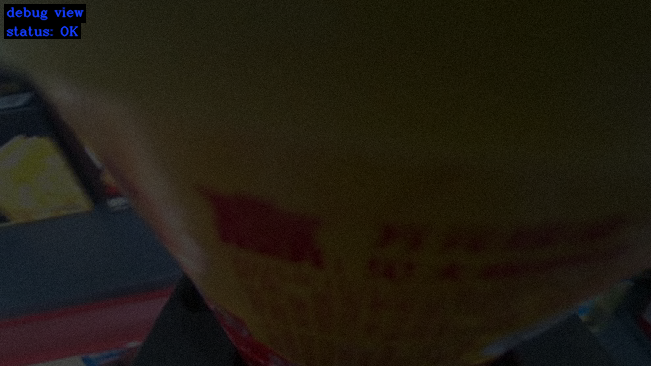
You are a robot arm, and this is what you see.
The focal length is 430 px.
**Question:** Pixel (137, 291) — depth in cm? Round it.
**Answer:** about 31 centimeters

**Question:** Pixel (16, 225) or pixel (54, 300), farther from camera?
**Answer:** pixel (16, 225)

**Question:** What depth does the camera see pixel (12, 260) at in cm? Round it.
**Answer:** about 34 centimeters

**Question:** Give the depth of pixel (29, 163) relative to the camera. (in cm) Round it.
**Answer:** about 34 centimeters

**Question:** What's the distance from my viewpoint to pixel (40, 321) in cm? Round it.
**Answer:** about 30 centimeters

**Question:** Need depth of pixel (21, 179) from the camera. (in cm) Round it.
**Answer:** about 35 centimeters

